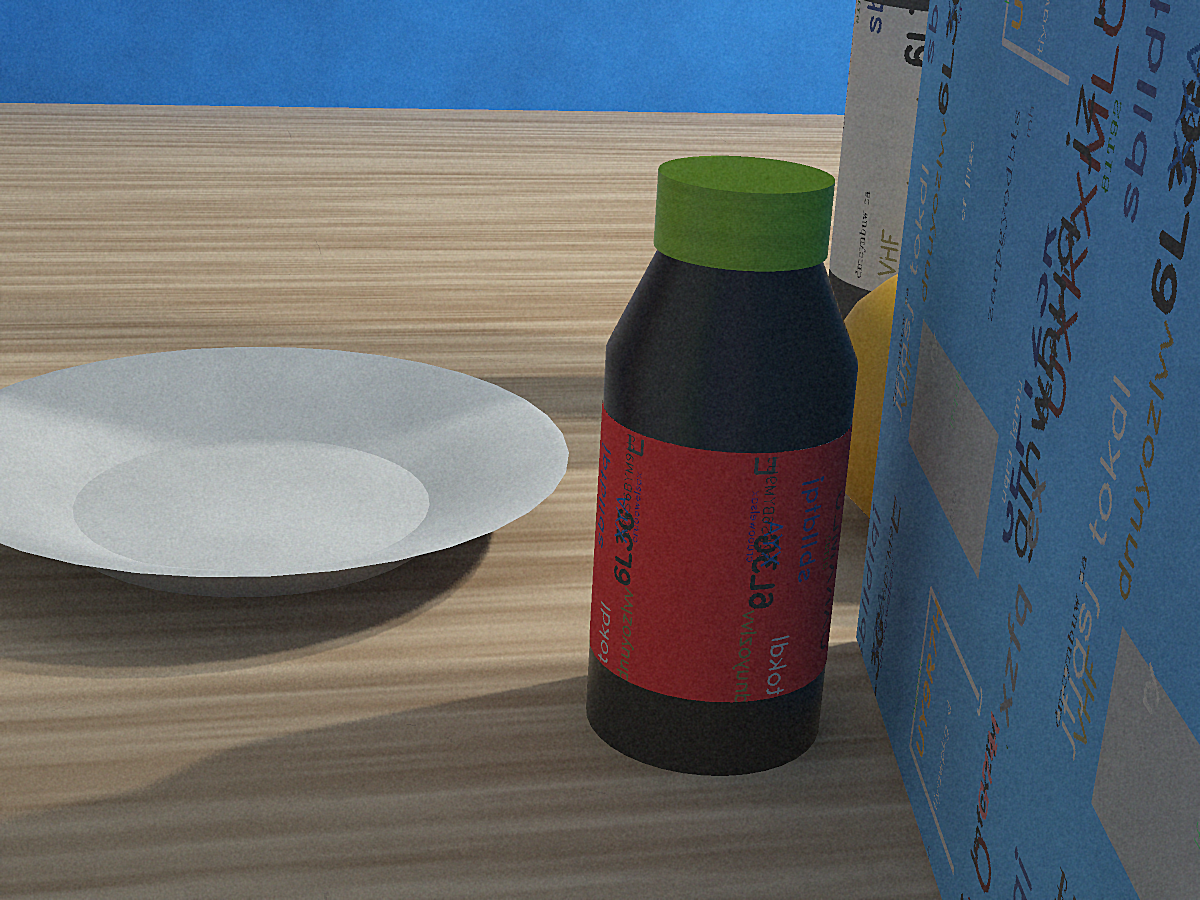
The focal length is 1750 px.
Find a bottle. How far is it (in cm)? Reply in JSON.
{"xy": [722, 475], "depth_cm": 29.2}
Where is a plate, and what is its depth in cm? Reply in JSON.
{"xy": [264, 466], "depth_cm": 42.9}
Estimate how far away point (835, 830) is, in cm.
29.8
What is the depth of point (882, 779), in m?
0.315
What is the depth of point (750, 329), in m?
0.288
